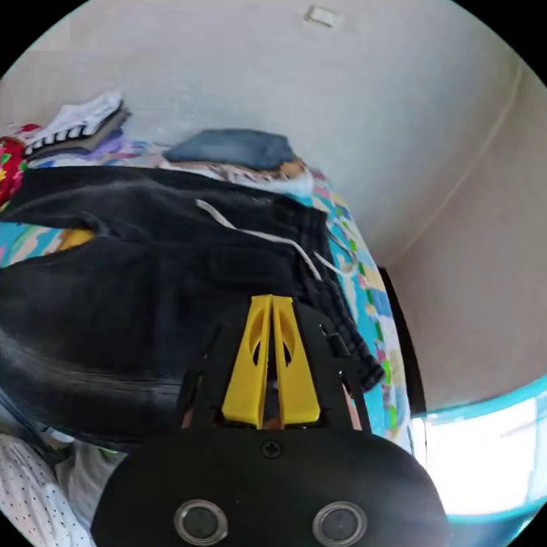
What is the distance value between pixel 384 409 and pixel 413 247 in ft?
6.44

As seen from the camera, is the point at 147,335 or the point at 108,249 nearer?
the point at 147,335

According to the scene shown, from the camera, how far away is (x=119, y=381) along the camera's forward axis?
0.728ft

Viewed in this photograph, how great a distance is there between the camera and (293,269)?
49.7 cm

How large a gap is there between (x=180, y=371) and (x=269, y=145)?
2.907ft

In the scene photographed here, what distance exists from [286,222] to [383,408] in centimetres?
58.3

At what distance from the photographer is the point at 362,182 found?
1310 millimetres

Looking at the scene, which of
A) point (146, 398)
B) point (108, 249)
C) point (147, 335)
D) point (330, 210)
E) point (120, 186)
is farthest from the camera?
point (330, 210)

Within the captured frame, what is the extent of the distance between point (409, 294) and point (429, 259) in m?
0.43

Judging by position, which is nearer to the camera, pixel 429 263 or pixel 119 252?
pixel 119 252

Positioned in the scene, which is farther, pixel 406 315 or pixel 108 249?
pixel 406 315

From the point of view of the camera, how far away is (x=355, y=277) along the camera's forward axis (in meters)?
0.58

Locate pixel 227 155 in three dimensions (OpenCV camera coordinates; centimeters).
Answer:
(-18.1, -47.9, 70.3)

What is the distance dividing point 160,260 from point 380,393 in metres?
0.60

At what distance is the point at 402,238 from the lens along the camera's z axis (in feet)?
5.67

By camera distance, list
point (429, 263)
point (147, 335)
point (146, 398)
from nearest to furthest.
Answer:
point (146, 398) → point (147, 335) → point (429, 263)

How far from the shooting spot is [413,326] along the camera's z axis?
1.64 meters

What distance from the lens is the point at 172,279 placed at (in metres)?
0.38

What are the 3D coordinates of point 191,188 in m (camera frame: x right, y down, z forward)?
(-0.293, -0.318, 0.645)

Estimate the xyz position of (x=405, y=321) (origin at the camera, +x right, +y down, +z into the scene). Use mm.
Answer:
(1426, 470, 1767)

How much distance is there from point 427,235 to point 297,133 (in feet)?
5.06

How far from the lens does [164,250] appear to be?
425 millimetres

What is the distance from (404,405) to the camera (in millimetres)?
361
